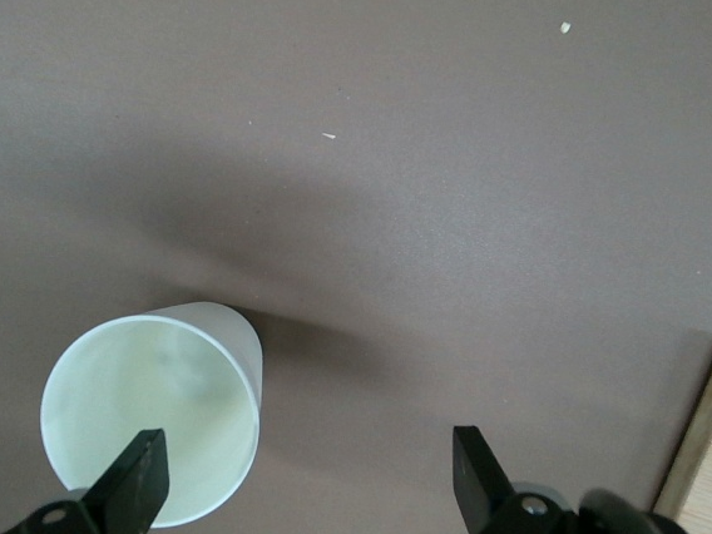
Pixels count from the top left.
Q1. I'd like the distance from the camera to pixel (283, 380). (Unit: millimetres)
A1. 249 mm

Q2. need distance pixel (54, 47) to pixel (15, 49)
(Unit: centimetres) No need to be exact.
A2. 2 cm

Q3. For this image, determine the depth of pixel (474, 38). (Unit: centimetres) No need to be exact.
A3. 23 cm

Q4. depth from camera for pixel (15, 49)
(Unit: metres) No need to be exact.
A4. 0.22 m

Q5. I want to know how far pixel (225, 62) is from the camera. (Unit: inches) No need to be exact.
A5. 9 in

